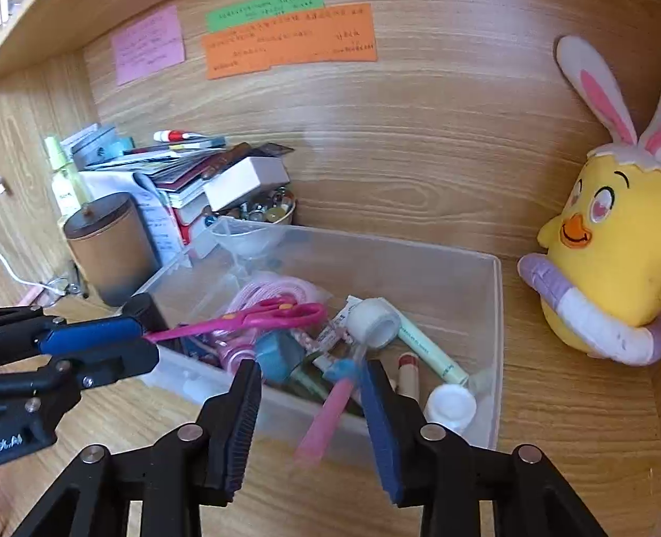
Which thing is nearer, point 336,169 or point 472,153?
point 472,153

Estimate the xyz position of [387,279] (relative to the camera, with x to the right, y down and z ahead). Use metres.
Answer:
(0.049, 0.009, 0.285)

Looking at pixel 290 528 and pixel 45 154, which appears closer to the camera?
pixel 290 528

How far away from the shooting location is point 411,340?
0.252 m

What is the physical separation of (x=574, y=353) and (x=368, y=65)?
33.7 cm

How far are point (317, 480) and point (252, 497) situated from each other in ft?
0.145

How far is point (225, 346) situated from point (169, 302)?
2.67 inches

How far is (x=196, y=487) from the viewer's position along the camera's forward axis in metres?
0.059

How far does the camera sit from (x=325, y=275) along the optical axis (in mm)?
310

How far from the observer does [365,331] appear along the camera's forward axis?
0.241m

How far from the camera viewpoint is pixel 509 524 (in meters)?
0.049

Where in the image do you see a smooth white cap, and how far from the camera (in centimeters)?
(451,405), 16.5 centimeters

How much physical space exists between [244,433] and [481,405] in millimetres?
134

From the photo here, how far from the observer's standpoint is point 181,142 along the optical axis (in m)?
0.375

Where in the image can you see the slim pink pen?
(331, 413)

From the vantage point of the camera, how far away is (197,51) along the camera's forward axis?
1.064 feet

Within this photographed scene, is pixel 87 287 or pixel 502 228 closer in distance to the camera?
pixel 502 228

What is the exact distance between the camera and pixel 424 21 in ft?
0.791

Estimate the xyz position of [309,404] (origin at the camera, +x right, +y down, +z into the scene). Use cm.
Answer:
(-0.9, 6.5, 14.9)
